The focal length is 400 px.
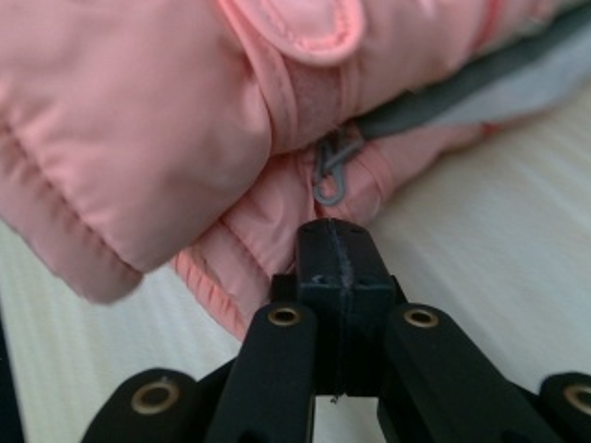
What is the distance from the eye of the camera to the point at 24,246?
0.548ft

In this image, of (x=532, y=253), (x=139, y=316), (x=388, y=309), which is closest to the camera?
(x=388, y=309)

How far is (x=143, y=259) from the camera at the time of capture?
0.080 metres

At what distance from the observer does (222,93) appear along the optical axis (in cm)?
9.1

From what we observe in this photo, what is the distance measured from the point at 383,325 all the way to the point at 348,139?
0.175 feet

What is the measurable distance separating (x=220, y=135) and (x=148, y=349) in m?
0.085

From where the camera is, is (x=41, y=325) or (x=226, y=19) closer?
(x=226, y=19)

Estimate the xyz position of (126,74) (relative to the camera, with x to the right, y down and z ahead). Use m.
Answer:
(-0.033, -0.029, 0.078)

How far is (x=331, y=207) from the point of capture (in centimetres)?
10.8

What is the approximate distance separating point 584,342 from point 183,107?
4.76 inches

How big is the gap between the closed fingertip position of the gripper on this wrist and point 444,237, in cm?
4.4

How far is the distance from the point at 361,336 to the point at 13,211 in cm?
6.7

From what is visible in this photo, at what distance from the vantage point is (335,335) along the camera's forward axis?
0.078 meters

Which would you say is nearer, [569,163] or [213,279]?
[213,279]

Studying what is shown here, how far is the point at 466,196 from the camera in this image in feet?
0.435

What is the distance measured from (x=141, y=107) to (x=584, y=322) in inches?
4.97

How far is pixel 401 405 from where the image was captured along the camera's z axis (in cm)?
6.6

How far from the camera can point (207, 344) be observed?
0.430 ft

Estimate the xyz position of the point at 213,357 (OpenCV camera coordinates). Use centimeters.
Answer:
(-2.5, 4.1, 12.1)

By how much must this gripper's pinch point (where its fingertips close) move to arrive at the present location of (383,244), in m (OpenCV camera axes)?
(0.022, 0.001, 0.020)

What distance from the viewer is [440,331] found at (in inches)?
2.61

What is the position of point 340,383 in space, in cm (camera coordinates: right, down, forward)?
(0.9, 3.2, 8.0)

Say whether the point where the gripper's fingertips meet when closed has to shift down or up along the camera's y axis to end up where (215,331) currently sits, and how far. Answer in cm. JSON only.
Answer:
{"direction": "down", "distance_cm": 3.0}

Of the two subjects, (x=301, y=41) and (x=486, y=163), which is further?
(x=486, y=163)

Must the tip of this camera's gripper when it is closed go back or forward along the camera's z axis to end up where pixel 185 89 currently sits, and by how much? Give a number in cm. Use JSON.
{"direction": "back", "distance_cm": 2.5}

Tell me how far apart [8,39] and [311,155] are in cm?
6.6

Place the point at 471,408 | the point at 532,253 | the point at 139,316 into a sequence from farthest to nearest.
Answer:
the point at 139,316 → the point at 532,253 → the point at 471,408
